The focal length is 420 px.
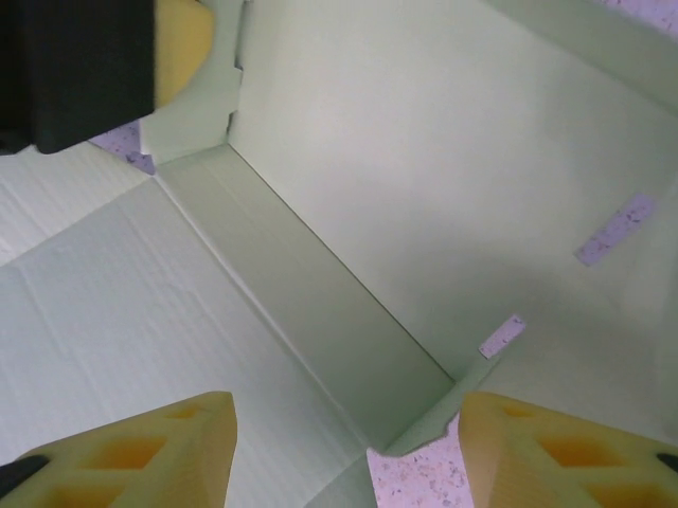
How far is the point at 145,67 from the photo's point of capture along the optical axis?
12.3 centimetres

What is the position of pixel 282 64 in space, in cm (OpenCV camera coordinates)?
(-2.2, -7.4, 15.7)

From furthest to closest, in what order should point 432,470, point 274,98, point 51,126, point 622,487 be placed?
1. point 432,470
2. point 274,98
3. point 51,126
4. point 622,487

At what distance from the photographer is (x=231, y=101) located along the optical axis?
18.0 cm

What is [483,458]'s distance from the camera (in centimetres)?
8.0

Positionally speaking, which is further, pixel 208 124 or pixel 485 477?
pixel 208 124

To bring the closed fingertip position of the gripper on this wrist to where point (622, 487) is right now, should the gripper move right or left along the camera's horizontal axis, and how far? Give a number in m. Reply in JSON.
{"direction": "right", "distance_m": 0.039}

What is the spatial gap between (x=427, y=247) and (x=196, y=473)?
0.322ft

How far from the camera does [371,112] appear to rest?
0.14m

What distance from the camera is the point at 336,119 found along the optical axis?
0.15 metres

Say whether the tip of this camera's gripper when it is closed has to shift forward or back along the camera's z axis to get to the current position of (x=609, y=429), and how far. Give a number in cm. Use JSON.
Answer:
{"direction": "back", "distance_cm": 2.1}

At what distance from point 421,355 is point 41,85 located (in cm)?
14.7

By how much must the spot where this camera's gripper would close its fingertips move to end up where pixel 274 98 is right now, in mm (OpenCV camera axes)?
(-28, -99, 74)

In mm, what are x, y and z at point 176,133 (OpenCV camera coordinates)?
(-69, -53, 175)

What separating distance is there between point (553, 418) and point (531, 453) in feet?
0.05

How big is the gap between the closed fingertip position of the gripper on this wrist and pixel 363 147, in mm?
91

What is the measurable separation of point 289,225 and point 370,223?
4.1 centimetres

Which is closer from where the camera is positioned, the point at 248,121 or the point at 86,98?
the point at 86,98

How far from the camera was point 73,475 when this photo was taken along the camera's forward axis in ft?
0.20

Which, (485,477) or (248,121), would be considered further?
(248,121)

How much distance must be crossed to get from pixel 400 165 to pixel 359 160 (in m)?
0.02

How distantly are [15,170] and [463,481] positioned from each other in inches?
9.86

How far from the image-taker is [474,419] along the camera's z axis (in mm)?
84

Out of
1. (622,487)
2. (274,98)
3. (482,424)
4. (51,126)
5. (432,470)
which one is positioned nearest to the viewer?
(622,487)

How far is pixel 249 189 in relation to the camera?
7.33 inches

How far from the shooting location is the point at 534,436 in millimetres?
70

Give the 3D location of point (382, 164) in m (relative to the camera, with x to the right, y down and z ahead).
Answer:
(0.015, -0.032, 0.143)
